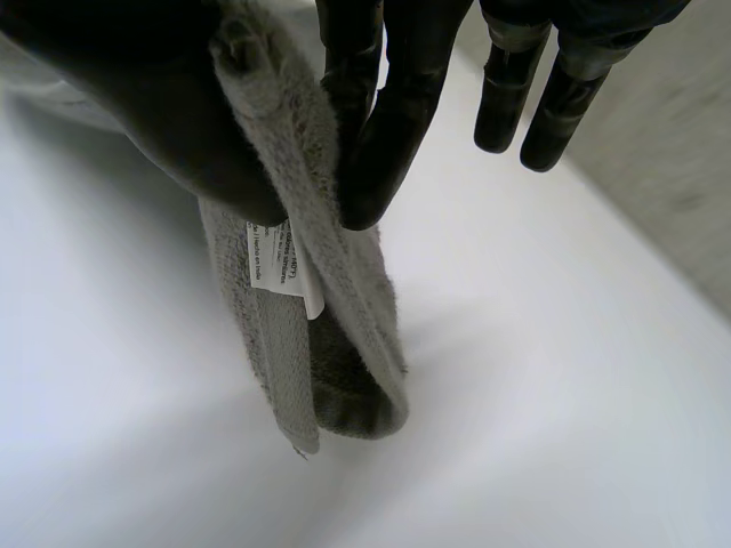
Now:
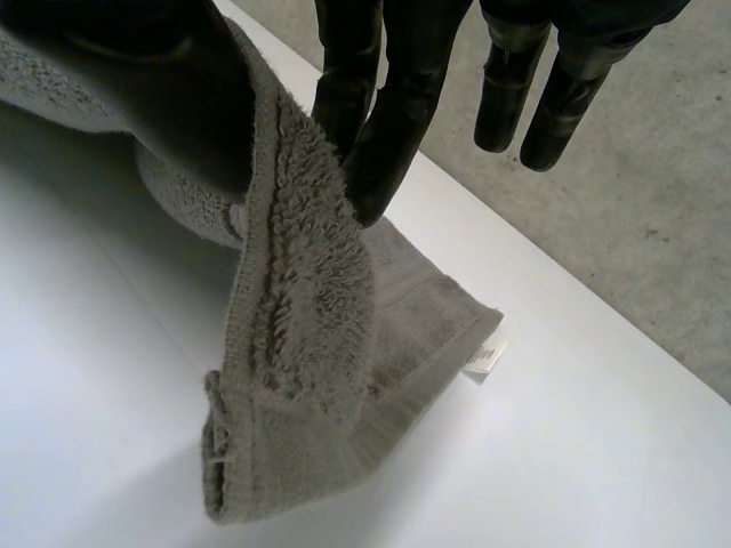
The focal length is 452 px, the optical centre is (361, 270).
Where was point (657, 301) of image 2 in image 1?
out of view
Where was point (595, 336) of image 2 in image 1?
out of view
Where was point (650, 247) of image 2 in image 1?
out of view
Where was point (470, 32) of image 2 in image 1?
[667, 48]
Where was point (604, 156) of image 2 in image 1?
out of view
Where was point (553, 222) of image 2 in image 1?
[729, 275]
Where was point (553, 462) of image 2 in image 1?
out of view
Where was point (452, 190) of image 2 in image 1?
[611, 222]
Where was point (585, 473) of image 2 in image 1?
out of view
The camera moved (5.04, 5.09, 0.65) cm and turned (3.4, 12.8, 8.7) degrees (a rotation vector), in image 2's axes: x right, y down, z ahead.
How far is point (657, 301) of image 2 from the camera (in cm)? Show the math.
Same point in image 1: out of view, so can't triangulate
Estimated depth ≈ 58.2 cm
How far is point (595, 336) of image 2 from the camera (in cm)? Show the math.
Same point in image 1: out of view, so can't triangulate
Estimated depth ≈ 52.2 cm
